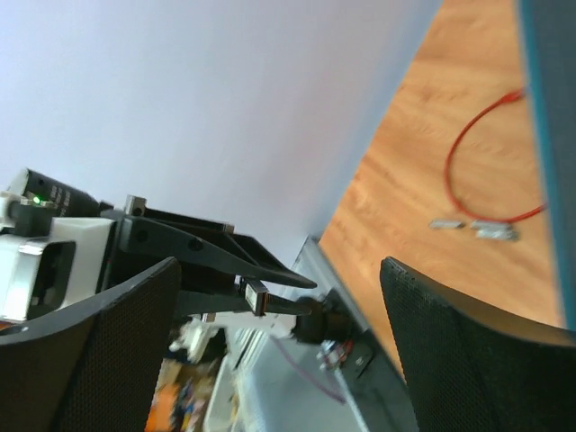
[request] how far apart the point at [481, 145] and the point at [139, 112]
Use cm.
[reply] The point at [481, 145] and the point at [139, 112] sit about 65.5 cm from each other.
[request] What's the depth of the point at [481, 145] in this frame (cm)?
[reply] The point at [481, 145] is at a depth of 55.7 cm.
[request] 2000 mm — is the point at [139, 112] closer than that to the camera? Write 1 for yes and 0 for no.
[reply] 1
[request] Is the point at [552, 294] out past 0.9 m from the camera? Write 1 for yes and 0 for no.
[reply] 0
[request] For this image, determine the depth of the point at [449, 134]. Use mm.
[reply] The camera sees the point at [449, 134] at a depth of 623 mm.
